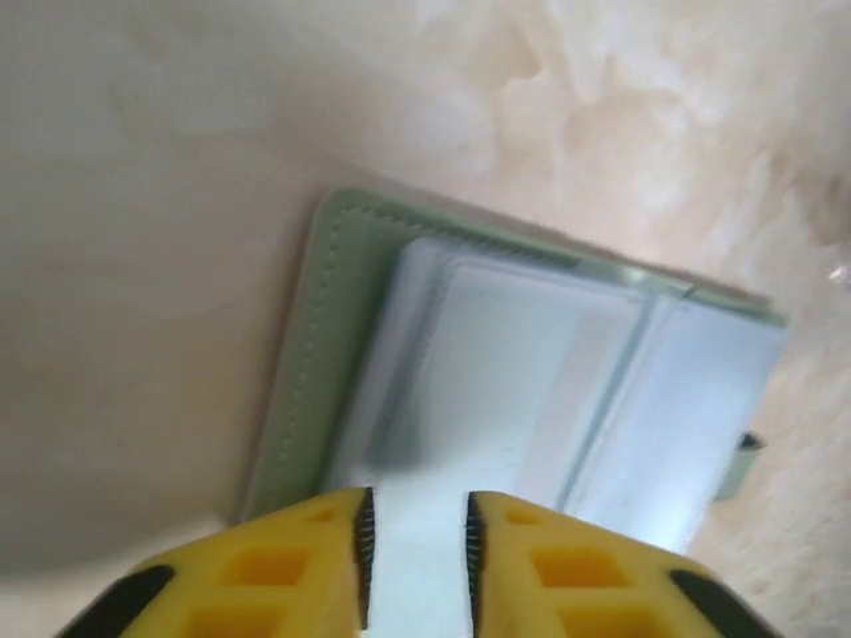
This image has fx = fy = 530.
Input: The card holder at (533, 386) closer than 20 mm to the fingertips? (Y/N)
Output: N
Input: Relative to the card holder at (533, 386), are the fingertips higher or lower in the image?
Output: lower
